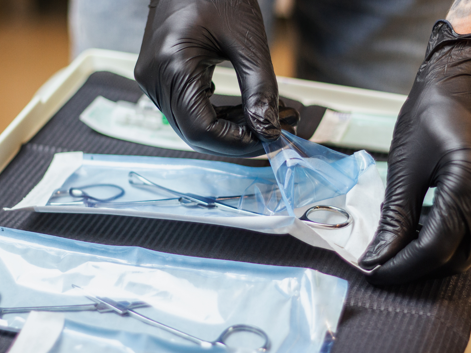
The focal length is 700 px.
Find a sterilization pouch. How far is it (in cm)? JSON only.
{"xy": [138, 289], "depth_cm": 39.0}
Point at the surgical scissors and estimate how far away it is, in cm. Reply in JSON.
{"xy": [104, 308], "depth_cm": 37.8}
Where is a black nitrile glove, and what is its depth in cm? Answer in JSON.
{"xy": [453, 158], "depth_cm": 38.6}
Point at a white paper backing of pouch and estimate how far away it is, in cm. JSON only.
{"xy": [298, 229], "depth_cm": 40.1}
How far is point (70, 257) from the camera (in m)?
0.409
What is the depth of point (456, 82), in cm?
41.4
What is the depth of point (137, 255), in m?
0.405
